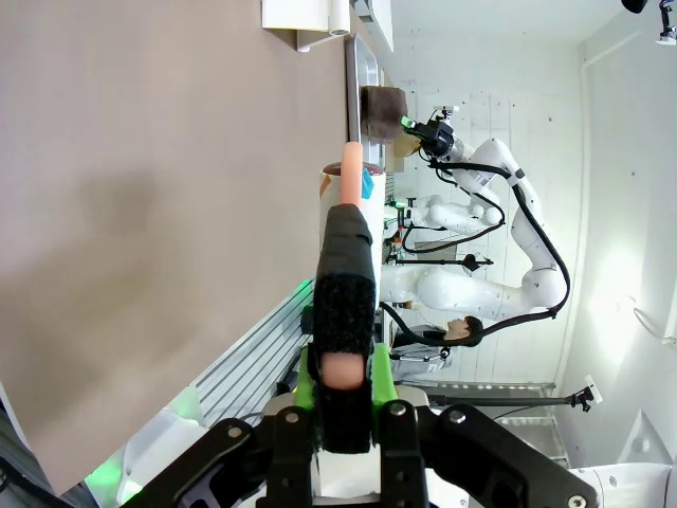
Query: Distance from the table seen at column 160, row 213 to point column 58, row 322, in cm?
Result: Around 11.7 centimetres.
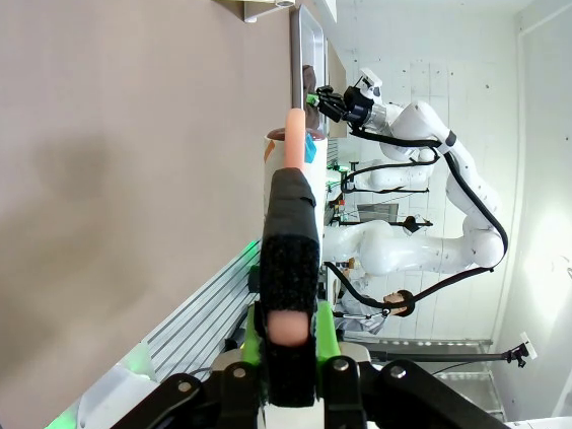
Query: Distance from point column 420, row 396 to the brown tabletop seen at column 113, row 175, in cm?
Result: Around 26.3 centimetres.
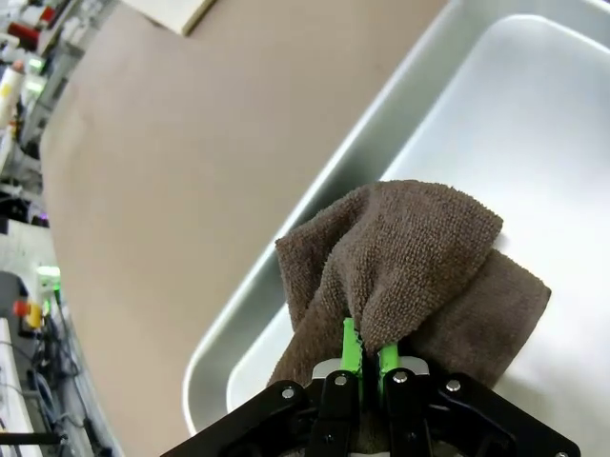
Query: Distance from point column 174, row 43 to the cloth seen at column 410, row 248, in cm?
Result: Around 36.8 centimetres.
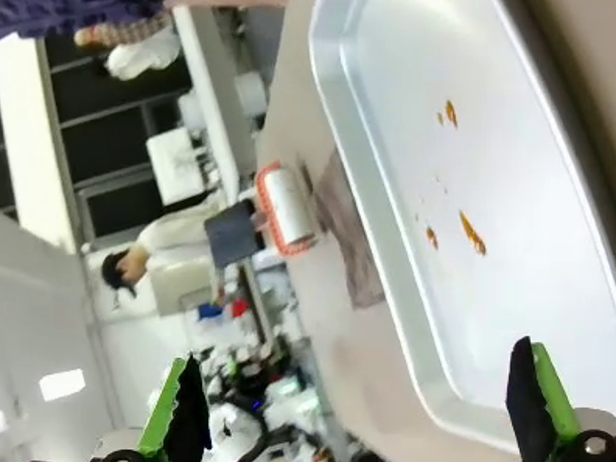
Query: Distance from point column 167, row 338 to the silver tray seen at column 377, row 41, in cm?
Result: Around 544.1 centimetres.
